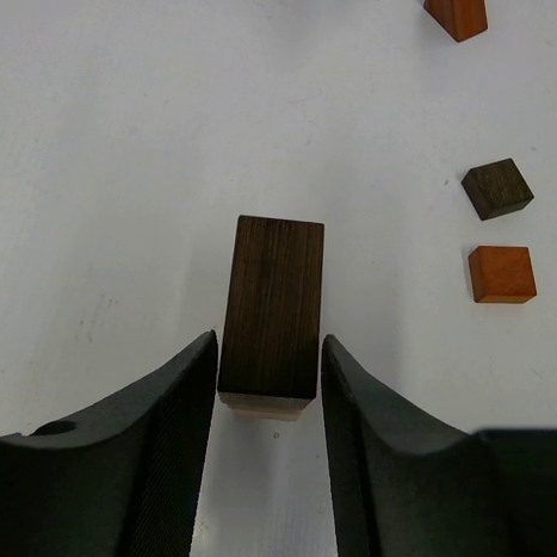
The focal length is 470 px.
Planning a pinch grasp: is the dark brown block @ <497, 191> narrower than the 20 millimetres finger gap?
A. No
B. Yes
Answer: A
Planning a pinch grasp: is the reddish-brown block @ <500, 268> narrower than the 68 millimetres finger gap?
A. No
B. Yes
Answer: B
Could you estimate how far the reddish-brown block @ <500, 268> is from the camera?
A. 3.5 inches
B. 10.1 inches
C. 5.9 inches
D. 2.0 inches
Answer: B
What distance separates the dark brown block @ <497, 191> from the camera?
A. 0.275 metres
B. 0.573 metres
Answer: A
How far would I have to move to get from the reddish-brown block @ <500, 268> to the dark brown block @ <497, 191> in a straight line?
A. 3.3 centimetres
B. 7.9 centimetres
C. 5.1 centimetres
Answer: C
